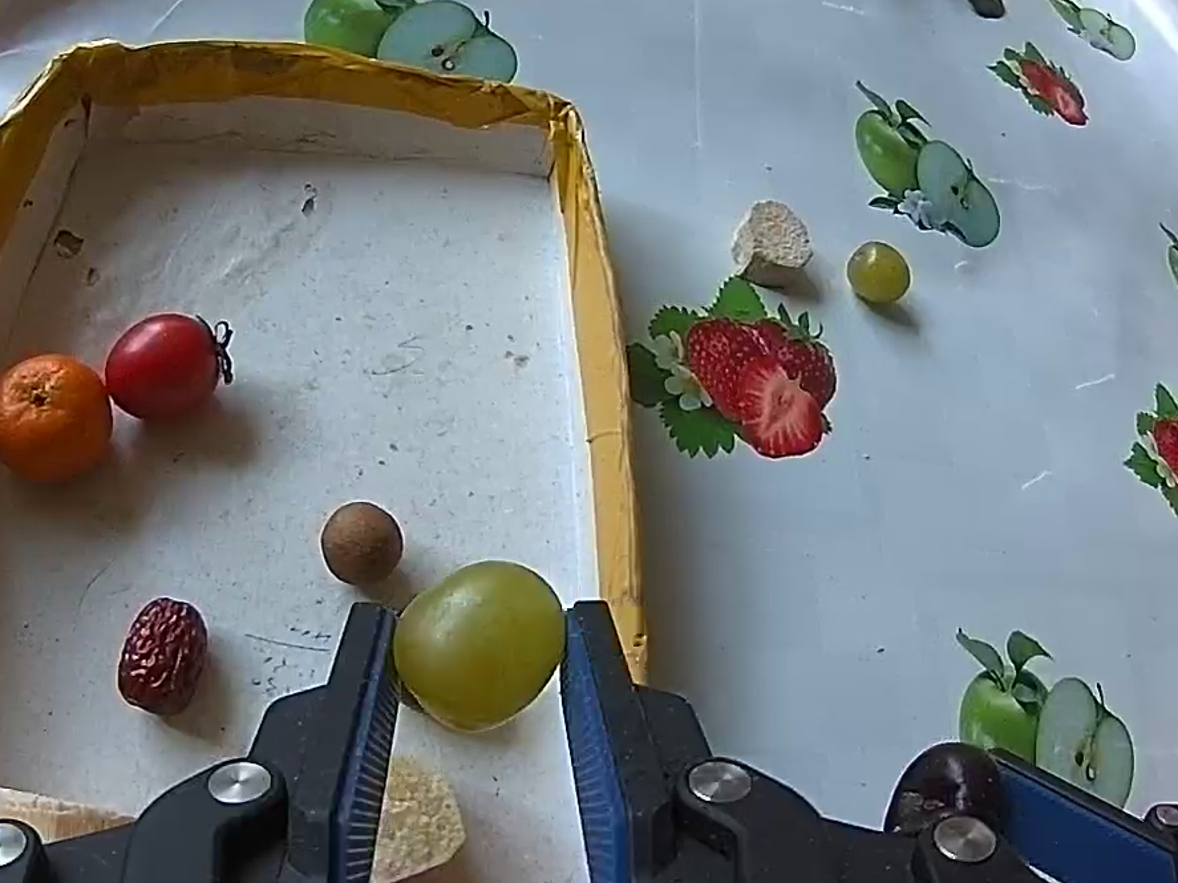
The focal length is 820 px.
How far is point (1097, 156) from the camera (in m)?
0.389
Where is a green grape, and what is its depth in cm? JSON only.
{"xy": [476, 644], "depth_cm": 11.1}
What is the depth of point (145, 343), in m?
0.210
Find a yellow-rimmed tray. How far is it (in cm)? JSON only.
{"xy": [395, 237], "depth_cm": 27.3}
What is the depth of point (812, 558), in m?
0.242
